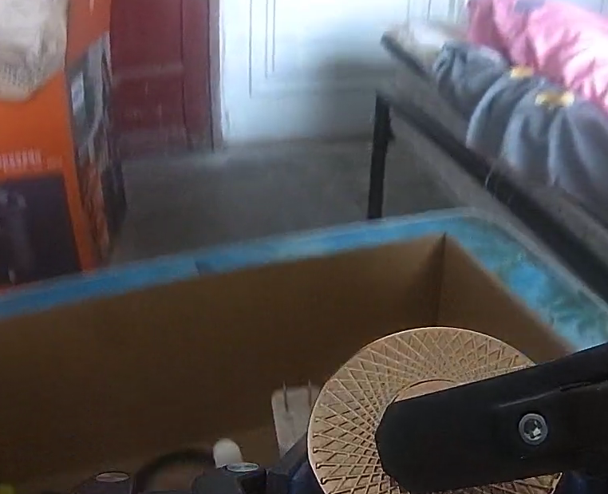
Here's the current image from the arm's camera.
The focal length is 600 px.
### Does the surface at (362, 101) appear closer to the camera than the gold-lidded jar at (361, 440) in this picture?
no

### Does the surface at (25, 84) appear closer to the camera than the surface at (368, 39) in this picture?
yes

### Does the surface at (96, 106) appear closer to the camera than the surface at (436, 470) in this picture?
no

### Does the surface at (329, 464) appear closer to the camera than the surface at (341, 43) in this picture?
yes

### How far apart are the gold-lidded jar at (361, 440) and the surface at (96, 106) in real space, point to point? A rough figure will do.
roughly 1.37 metres

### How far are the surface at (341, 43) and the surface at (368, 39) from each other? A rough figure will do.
roughly 0.10 metres

